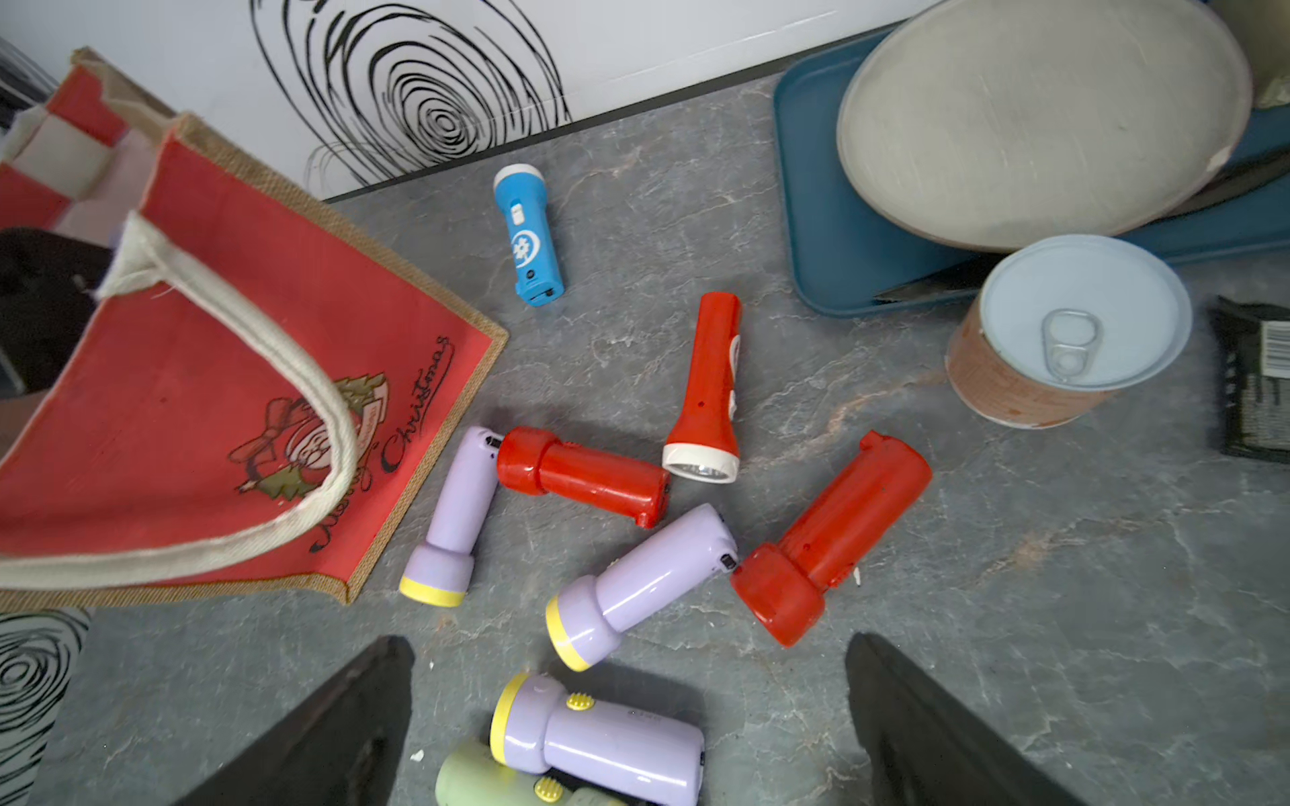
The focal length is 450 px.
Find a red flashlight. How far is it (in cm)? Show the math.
Position in the image: (830, 538)
Edge pixels: (756, 616), (916, 451)
Apparent span = √((916 − 756)² + (616 − 451)²) = 230 px
Actual span ≈ 11.9 cm
Distance from the camera = focal length × actual span / apparent span = 450 × 11.9 / 230 = 23.3 cm
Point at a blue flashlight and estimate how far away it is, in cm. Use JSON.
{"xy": [526, 234], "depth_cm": 38.9}
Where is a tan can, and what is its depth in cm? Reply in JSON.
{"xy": [1069, 334], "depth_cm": 20.9}
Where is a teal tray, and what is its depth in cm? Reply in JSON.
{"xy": [823, 230], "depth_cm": 32.6}
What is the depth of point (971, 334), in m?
0.237
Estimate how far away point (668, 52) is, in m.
0.427
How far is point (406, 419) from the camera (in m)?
0.360
